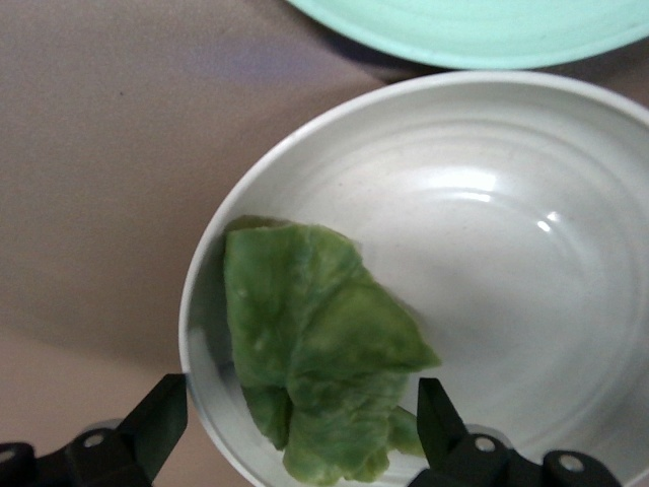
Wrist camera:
### up or down in the picture so the gripper points at the beige plate at (506, 254)
up

### Gripper needs to face the green lettuce at (313, 345). What's the shift across and up/down, in m?
0.006 meters right, 0.032 meters up

### Checking alignment with the beige plate at (506, 254): does the arm go left or right?
right

